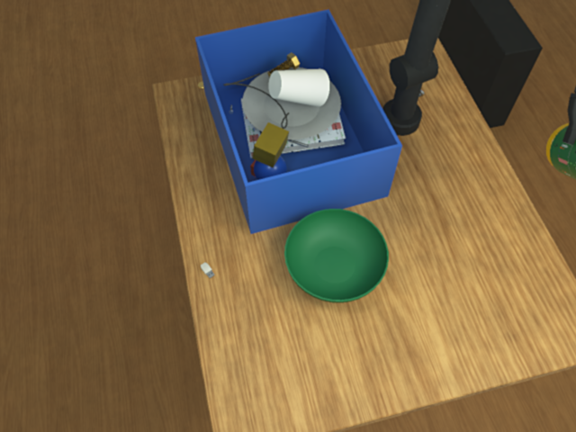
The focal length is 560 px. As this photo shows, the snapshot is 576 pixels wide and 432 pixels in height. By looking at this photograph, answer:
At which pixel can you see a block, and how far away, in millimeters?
(270, 145), 1064 millimeters

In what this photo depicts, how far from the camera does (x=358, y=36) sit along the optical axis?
8.992ft

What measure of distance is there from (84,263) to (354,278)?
4.451 feet

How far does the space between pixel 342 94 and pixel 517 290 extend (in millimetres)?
564

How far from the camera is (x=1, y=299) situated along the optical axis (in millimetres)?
2017

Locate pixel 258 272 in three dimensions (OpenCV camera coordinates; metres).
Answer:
(-0.056, 0.109, 1.080)

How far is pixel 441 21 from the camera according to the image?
1.006 m

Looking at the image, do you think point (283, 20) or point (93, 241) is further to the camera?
point (93, 241)

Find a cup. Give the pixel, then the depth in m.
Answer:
(300,86), 1.116 m

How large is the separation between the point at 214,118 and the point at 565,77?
6.691 ft

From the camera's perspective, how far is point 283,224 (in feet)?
3.715

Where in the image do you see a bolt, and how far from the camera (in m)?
[287, 64], 1.218 m

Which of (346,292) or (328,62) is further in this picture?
(328,62)

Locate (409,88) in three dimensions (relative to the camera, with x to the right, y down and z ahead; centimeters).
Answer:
(25.1, -26.4, 115.4)

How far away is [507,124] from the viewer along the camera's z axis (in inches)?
96.31

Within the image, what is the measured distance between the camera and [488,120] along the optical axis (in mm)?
2375

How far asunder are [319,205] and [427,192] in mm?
243

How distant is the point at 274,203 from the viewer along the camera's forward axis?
105.7cm

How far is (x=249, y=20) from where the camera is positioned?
9.191ft
